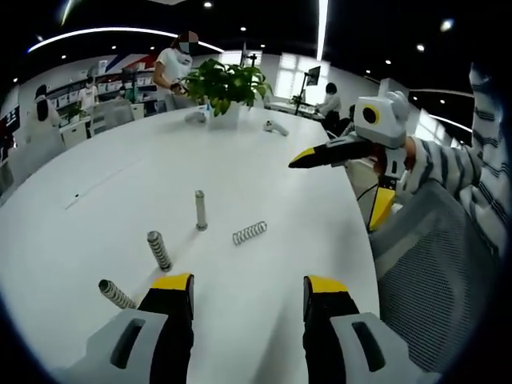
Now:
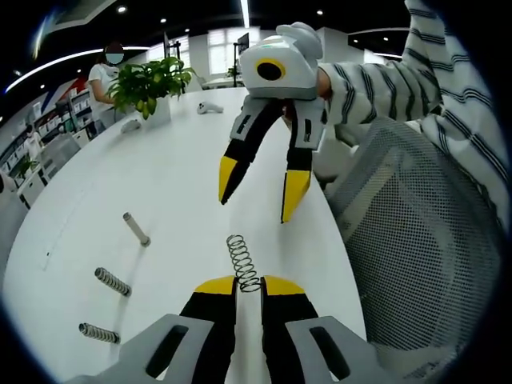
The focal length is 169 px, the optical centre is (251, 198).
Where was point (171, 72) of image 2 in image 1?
[252, 82]
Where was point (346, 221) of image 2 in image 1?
[382, 262]
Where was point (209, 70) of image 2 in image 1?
[274, 91]
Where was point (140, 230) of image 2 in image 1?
[203, 213]
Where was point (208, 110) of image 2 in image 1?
[273, 129]
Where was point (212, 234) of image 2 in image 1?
[272, 241]
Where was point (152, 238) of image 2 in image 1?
[208, 225]
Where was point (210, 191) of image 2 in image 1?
[275, 203]
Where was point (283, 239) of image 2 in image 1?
[333, 263]
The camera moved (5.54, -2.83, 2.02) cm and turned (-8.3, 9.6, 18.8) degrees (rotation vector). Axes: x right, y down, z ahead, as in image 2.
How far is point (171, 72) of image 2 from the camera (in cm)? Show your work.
In image 1: (252, 82)
Lens distortion: too large to triangulate
Depth by eye ≈ 47.7 cm
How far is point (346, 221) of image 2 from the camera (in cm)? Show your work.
In image 1: (382, 262)
Lens distortion: too large to triangulate
Depth by eye ≈ 24.1 cm
